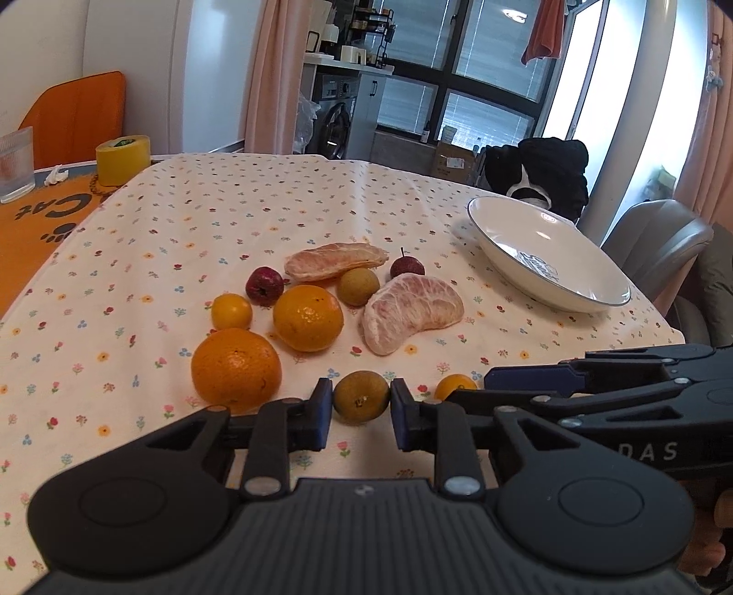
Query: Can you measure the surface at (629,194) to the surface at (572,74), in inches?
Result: I get 51 inches.
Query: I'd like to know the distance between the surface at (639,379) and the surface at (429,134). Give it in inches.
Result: It's about 110 inches.
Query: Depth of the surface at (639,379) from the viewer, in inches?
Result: Somewhere near 5 inches.
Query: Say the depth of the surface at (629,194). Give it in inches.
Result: The surface at (629,194) sits about 39 inches away.
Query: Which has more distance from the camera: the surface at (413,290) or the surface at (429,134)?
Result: The surface at (429,134), I'd say.
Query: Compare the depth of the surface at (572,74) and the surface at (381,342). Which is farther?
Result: The more distant is the surface at (572,74).
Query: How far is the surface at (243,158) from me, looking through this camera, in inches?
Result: It's roughly 18 inches from the lens.
